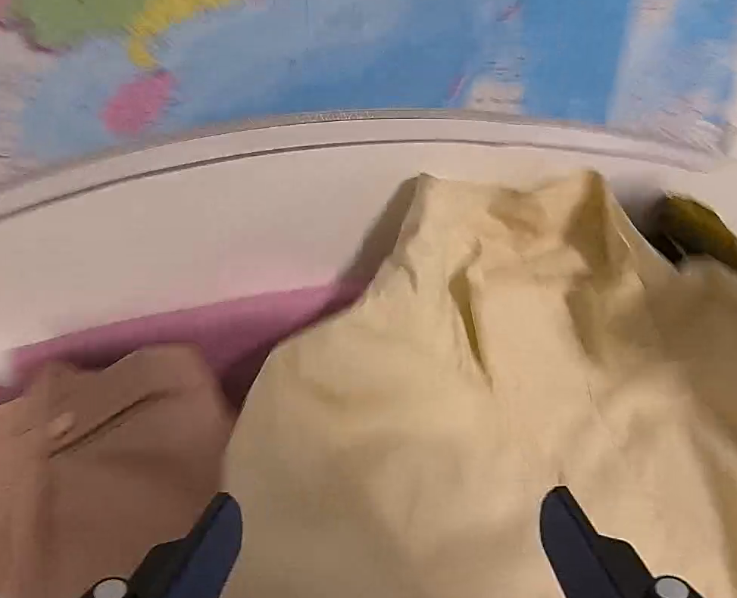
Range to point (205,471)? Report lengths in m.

approximately 0.175 m

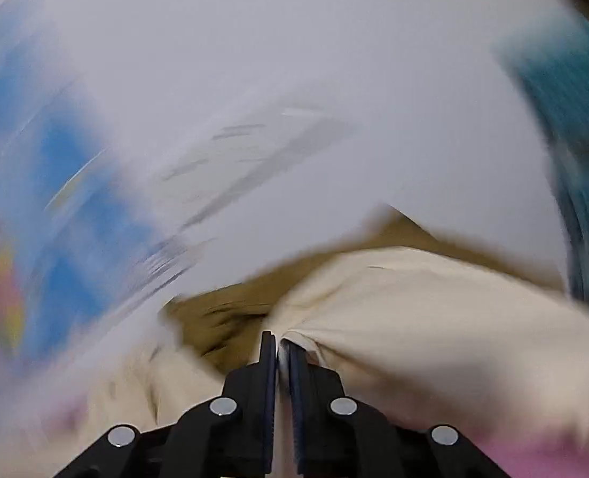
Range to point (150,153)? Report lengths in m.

approximately 0.402 m

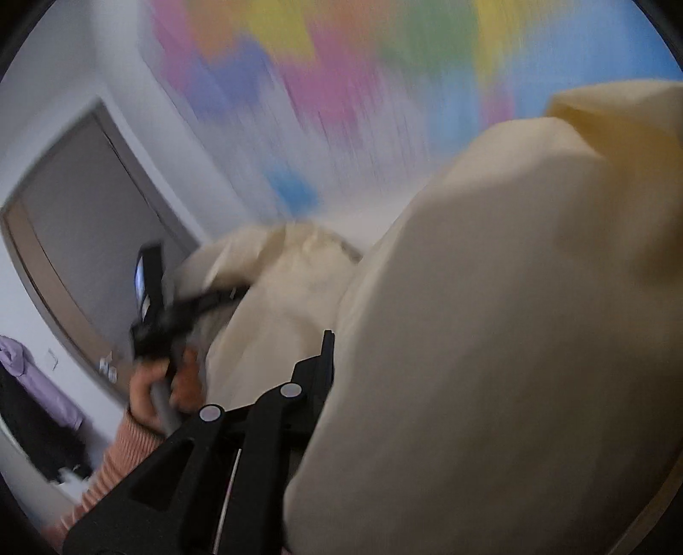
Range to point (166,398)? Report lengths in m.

approximately 0.214 m

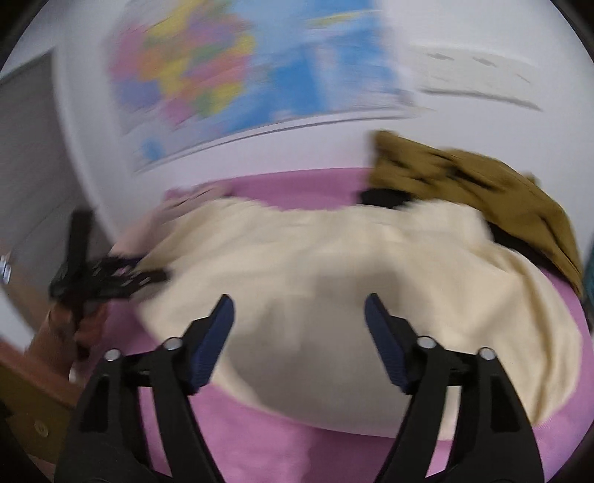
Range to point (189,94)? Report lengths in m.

approximately 0.447 m

